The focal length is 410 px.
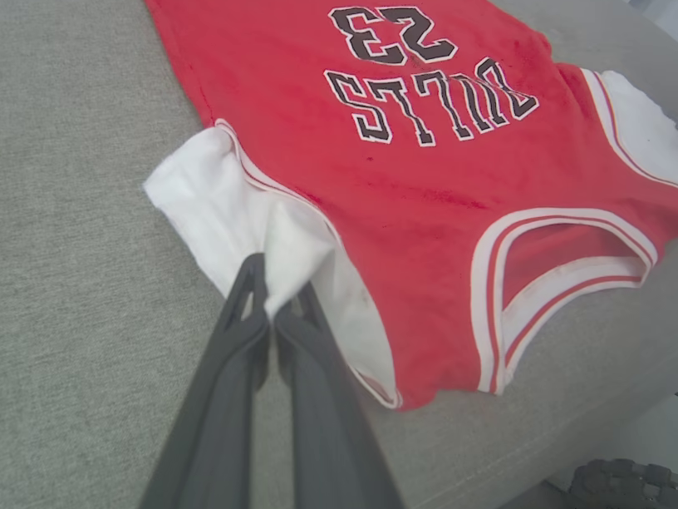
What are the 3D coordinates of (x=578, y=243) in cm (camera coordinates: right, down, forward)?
(14.9, -0.7, 27.0)

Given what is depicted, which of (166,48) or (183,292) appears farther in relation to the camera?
(166,48)

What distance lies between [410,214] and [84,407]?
7.38 inches

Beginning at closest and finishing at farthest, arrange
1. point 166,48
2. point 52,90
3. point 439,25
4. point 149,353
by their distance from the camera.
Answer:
point 149,353 < point 52,90 < point 166,48 < point 439,25

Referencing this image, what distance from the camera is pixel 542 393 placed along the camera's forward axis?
22.9 centimetres

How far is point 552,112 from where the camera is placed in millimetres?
321

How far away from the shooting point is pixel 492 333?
0.214 meters

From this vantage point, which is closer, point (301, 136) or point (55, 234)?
point (55, 234)

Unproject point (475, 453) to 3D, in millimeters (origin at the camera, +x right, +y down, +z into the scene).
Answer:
(64, 95, 204)

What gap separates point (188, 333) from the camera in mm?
182

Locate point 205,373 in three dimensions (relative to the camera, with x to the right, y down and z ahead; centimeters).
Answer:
(-2.2, 2.0, 6.7)

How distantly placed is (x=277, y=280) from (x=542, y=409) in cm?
19.6

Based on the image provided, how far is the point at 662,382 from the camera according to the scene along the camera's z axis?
264 millimetres

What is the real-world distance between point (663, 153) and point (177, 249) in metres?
0.372

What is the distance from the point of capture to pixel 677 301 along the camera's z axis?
0.289 m

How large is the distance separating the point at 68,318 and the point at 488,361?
0.199 metres

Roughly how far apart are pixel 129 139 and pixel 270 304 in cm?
18.3

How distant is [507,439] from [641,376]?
0.350 feet

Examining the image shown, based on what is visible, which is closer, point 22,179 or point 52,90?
point 22,179

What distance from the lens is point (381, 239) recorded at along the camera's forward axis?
228mm

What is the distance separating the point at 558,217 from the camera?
0.874 ft

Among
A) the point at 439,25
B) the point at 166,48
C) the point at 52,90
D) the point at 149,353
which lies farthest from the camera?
the point at 439,25

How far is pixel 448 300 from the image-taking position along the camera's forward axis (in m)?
0.217
